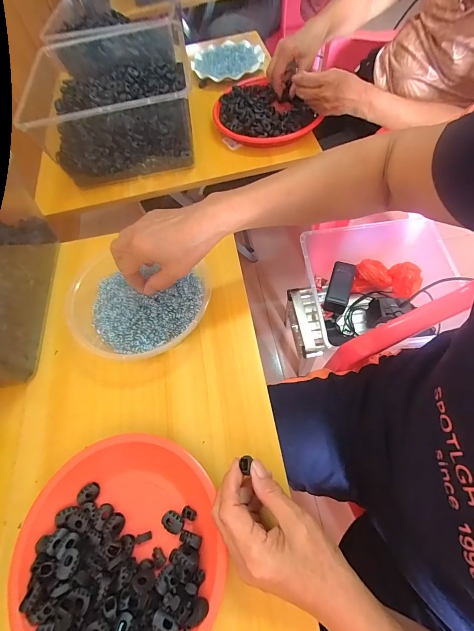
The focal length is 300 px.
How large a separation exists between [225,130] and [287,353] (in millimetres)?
608

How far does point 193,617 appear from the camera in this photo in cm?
24.4

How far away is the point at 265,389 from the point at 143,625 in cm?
23.2

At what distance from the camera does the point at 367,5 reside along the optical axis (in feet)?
2.182

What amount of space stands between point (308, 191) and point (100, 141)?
0.518 meters

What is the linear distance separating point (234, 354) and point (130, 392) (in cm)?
13.5

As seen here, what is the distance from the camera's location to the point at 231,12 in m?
1.136

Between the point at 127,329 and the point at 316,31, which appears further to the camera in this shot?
the point at 316,31

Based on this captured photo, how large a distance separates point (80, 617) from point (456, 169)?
19.08 inches

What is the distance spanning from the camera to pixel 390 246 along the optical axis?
28.33 inches

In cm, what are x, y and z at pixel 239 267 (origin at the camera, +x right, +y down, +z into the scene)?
(0.4, -7.2, 45.5)

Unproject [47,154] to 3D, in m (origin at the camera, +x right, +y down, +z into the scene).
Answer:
(-0.343, -0.292, 0.544)

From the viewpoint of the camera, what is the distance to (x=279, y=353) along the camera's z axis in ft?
3.021

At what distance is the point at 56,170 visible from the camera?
567 millimetres

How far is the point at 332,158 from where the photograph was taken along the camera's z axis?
0.329 m

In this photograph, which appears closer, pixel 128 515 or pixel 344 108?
pixel 128 515

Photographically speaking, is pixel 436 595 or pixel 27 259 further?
pixel 27 259

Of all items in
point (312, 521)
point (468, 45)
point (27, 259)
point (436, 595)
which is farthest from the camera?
point (468, 45)

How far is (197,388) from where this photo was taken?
0.365m

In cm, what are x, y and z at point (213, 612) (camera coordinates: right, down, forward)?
(-1.9, 24.8, 24.7)

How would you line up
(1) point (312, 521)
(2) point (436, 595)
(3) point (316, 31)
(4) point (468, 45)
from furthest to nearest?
1. (3) point (316, 31)
2. (4) point (468, 45)
3. (2) point (436, 595)
4. (1) point (312, 521)

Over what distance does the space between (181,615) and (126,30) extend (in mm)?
979

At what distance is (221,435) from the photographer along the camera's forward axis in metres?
0.339
